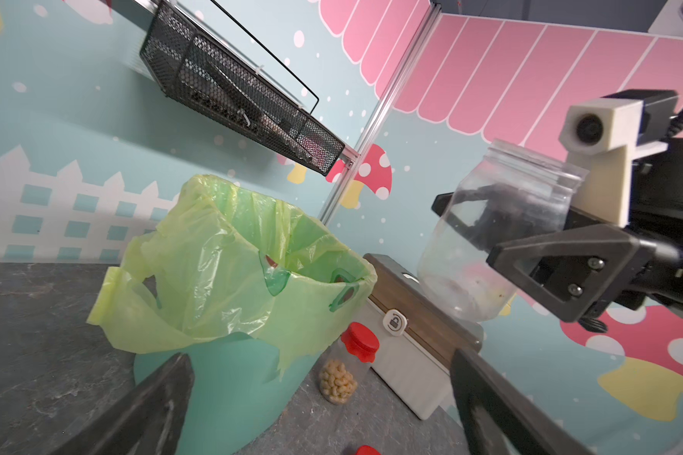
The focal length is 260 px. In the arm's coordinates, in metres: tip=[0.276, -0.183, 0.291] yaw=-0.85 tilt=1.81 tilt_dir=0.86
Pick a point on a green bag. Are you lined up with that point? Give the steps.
Green bag: at (252, 270)
Spot straight below the gripper: below the picture
Gap right in the picture ≈ -0.044 m
Gap up in the picture ≈ 0.109 m
Picture right, in the arm's axes = (cos(yaw), sin(yaw)) = (cos(-0.85), sin(-0.85)) = (0.660, -0.751)
Picture up, in the arm's axes = (-sin(yaw), cos(yaw)) = (0.751, 0.660)
Move = gap right × picture right + gap up × picture up = -0.044 × (0.660, -0.751) + 0.109 × (0.751, 0.660) = (0.053, 0.105) m
New position = tip + move = (0.276, -0.183) + (0.053, 0.105) = (0.329, -0.078) m
Length of the move = √(0.053² + 0.105²) = 0.118 m
Lined up (within 0.02 m)? 0.118 ≥ 0.02, so no
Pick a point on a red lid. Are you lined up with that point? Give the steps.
Red lid: at (359, 340)
Spot straight below the gripper: below the picture
Gap right in the picture ≈ 0.164 m
Gap up in the picture ≈ 0.328 m
Picture right, in the arm's axes = (cos(yaw), sin(yaw)) = (cos(-0.85), sin(-0.85)) = (0.660, -0.751)
Picture up, in the arm's axes = (-sin(yaw), cos(yaw)) = (0.751, 0.660)
Move = gap right × picture right + gap up × picture up = 0.164 × (0.660, -0.751) + 0.328 × (0.751, 0.660) = (0.355, 0.093) m
New position = tip + move = (0.276, -0.183) + (0.355, 0.093) = (0.631, -0.090) m
Length of the move = √(0.355² + 0.093²) = 0.367 m
Lined up (within 0.02 m)? 0.367 ≥ 0.02, so no
